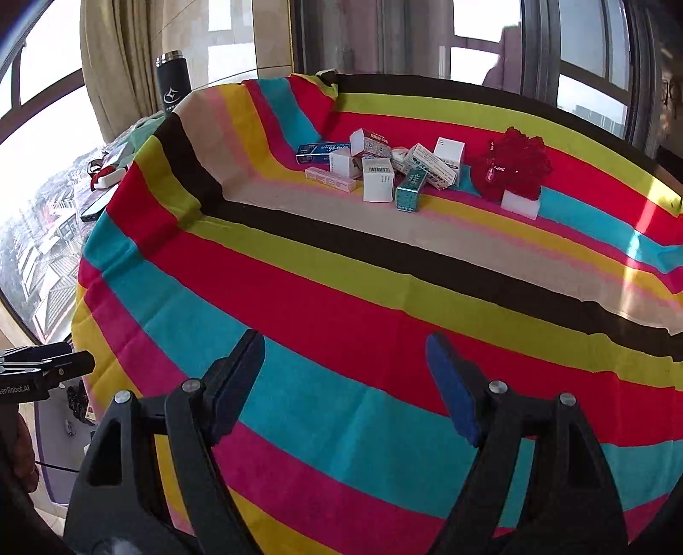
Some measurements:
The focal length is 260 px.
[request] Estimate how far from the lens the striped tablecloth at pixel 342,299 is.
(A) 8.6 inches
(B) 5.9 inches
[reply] (A)
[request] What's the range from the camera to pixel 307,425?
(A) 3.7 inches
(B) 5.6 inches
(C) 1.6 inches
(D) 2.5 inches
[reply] (B)
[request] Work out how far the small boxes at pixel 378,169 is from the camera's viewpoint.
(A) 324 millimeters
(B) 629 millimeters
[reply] (A)
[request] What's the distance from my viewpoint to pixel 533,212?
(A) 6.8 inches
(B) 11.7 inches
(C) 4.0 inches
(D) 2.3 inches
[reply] (B)
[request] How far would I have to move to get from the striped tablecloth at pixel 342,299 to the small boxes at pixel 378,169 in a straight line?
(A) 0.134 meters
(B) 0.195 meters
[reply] (B)
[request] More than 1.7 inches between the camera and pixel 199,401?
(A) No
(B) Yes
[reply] (B)
